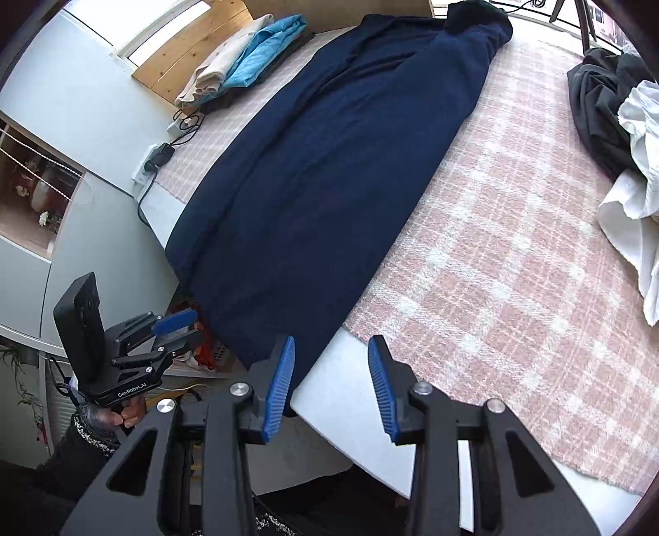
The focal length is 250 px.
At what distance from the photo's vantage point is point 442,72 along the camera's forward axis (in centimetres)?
20.2

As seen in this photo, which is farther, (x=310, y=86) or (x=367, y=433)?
(x=310, y=86)

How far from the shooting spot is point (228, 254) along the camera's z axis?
0.266 m

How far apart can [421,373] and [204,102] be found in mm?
677

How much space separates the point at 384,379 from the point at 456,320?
10.6 centimetres

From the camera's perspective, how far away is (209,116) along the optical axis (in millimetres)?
478

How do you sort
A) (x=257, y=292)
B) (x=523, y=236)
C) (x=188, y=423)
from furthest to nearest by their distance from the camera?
(x=257, y=292) > (x=523, y=236) > (x=188, y=423)

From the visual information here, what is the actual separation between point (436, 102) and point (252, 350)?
315mm

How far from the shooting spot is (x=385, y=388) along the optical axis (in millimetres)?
79

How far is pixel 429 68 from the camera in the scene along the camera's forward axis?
0.206m

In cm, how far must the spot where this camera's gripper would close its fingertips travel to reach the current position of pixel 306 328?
8.2

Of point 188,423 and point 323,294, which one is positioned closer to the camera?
point 188,423

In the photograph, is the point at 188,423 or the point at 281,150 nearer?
the point at 188,423

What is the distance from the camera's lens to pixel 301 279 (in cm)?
22.0

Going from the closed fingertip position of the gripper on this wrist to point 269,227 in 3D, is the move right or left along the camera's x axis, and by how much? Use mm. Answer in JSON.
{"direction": "left", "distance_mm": 63}

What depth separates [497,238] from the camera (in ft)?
0.537

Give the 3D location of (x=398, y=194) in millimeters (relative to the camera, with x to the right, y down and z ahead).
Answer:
(56, -66, 200)

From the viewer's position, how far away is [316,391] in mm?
195

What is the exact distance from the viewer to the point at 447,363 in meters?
0.157

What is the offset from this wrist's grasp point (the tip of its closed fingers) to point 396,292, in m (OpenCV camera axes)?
(0.048, -0.022, 0.059)

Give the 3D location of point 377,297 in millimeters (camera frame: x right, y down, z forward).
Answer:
(36, 19, 193)

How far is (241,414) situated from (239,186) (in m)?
0.275

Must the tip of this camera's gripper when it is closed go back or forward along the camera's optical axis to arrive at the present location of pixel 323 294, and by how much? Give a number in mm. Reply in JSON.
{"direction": "forward", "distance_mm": 80}

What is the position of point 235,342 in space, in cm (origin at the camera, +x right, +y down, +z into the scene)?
(-9.8, 7.1, 23.8)

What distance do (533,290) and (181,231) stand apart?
40.2cm

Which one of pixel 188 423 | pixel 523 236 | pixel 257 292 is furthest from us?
pixel 257 292

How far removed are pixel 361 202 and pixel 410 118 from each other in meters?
0.108
